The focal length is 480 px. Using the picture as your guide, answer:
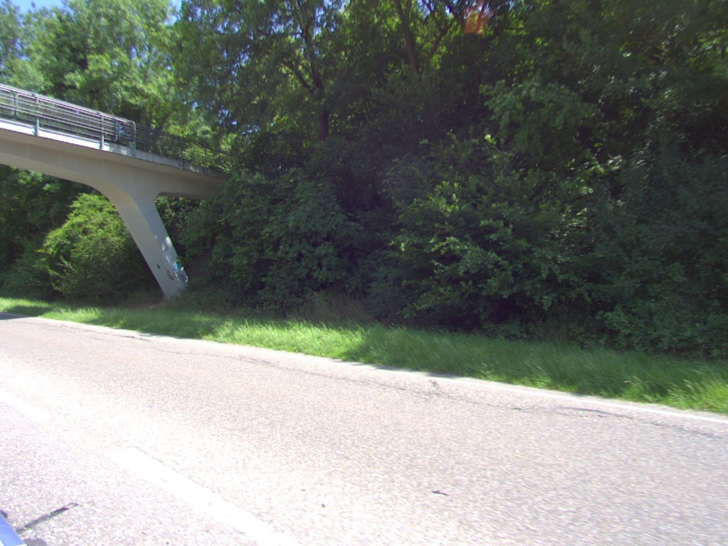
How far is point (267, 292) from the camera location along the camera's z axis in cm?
1580

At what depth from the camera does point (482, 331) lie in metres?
10.6

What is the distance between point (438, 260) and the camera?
37.2ft

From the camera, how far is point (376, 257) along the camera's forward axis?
1415 centimetres

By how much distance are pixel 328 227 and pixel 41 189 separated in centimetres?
2311

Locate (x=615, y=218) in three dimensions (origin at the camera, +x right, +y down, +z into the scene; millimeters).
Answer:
(4824, -1005, 9263)

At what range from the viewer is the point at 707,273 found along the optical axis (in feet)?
29.2

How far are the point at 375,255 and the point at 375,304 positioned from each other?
1873 mm

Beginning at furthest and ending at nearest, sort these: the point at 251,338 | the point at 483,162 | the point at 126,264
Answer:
1. the point at 126,264
2. the point at 483,162
3. the point at 251,338

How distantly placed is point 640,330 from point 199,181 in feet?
60.9

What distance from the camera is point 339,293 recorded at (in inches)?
600

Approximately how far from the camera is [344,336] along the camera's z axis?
29.6 ft

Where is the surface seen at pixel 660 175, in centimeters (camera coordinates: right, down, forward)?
(602, -194, 982)

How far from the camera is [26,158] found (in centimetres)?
1585

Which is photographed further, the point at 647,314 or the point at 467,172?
the point at 467,172

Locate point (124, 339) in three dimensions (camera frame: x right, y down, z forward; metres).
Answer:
(-5.72, 1.54, 11.46)

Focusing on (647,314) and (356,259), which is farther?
(356,259)

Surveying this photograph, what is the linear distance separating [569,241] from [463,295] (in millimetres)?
2537

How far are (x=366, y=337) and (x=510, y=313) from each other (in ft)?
12.2

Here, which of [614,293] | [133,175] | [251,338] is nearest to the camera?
[614,293]

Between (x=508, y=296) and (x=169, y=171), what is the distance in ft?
50.7

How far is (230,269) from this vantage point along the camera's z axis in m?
17.8

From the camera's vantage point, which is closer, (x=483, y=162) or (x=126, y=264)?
(x=483, y=162)
